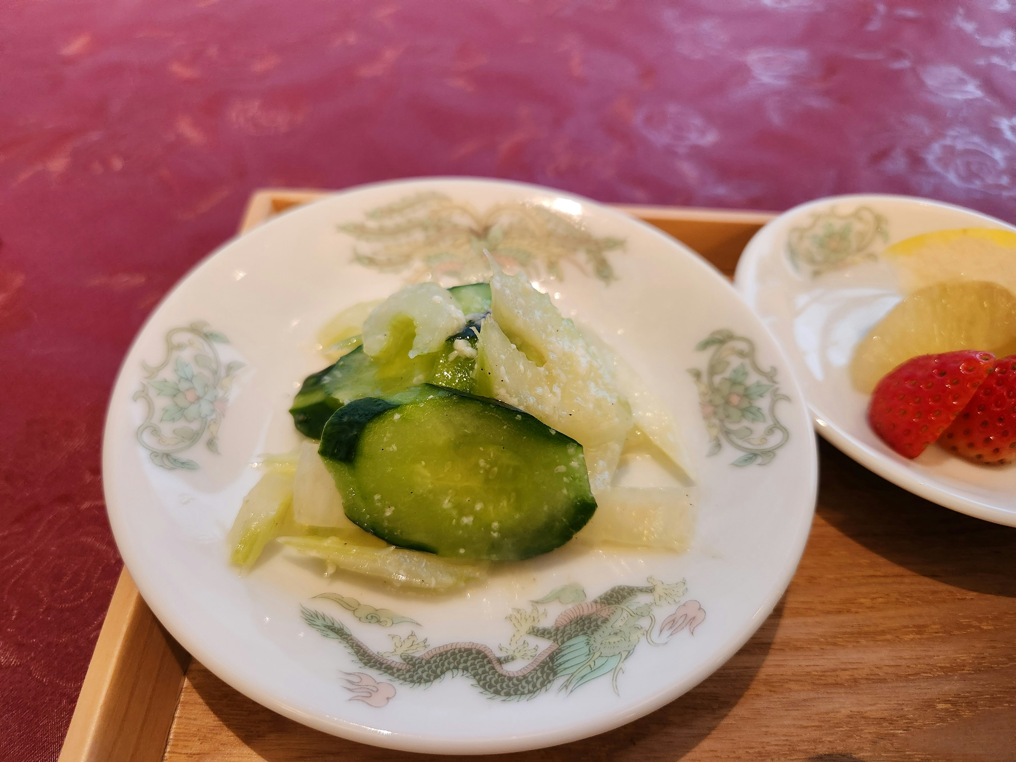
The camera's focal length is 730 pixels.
Q1. Not the pixel distance, the real one: how far is the cucumber salad near (464,443) from the red strawberry near (926,397) in centimeters? A rough figure will do.
A1. 9 cm

Q2. Which object has the greater depth, the red strawberry near (926,397) or the cucumber slice near (458,476)?
A2. The red strawberry

Q3. Is pixel (276,296) nearer to the camera than pixel (526,303), or the other way round?
A3. Pixel (526,303)

Q4. Give me the direct distance from the cucumber slice near (458,476) to pixel (37,631). Answer in centimeters. A rough figure will do.
A4. 8 cm

Q5. What's the camera's distance to the cucumber salad near (464,443) in centimeters? A rough figure will do.
A5. 12 cm

Q6. Depth to pixel (37,631), please. Answer in centimeters. A rough figure will do.
A6. 12 cm

Q7. In this photo, does pixel (433,580) lie less than 5 cm from the point the shot was taken from?
A7. No

